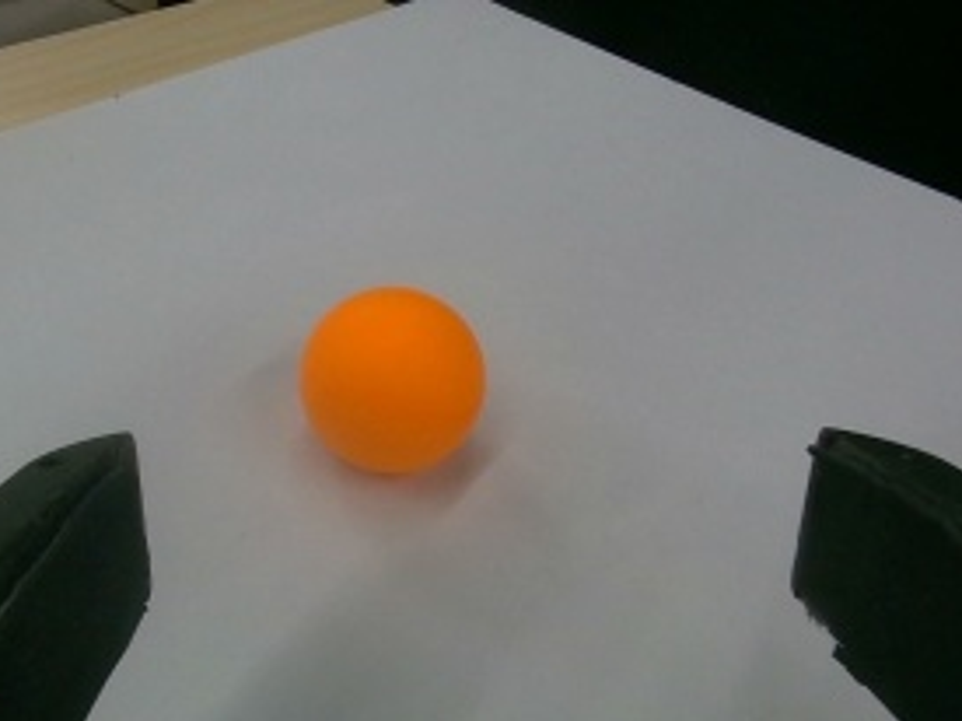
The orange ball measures 3.8 centimetres across.
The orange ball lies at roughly 15.0 centimetres from the camera.
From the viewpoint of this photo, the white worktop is 26.9 centimetres away.
